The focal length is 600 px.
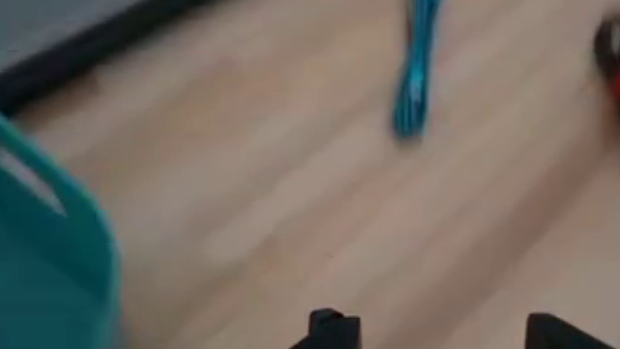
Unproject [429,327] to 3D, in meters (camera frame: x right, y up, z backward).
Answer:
(0.072, -0.091, -0.347)

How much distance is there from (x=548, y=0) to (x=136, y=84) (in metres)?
0.33

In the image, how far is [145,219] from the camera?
36.8cm

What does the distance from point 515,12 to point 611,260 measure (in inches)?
8.53

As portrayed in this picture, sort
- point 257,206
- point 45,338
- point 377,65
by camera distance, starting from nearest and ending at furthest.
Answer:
1. point 45,338
2. point 257,206
3. point 377,65

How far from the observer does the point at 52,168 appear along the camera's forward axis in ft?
0.83

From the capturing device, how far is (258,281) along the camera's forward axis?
0.35m

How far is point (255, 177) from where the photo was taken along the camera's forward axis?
1.269 feet

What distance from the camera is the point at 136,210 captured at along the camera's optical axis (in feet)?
1.21

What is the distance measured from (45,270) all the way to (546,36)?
389 mm

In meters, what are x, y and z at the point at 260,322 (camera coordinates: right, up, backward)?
(-0.027, -0.084, -0.342)

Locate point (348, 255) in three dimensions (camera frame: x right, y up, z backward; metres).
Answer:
(0.024, -0.050, -0.366)

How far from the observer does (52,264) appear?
343mm

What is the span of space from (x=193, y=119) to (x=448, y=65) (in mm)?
186

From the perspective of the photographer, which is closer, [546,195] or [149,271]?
[149,271]

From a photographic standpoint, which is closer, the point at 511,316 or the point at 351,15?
the point at 511,316

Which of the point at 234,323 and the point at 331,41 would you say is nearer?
the point at 234,323

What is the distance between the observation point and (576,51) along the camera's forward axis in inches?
18.35

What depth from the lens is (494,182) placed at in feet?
1.31

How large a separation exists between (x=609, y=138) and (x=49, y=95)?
1.257 feet

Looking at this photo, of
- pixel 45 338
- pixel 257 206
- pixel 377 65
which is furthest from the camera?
pixel 377 65

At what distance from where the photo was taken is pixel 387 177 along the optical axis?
1.295ft

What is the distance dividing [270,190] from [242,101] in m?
0.07
